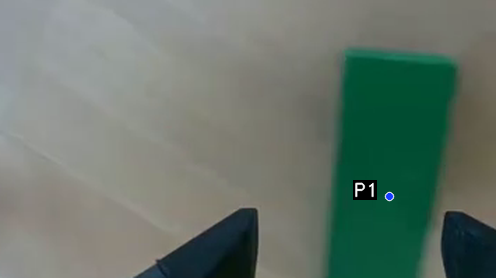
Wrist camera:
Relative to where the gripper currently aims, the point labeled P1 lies 0.5 in to the right and 0.0 in up.
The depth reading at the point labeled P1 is 5.0 in.
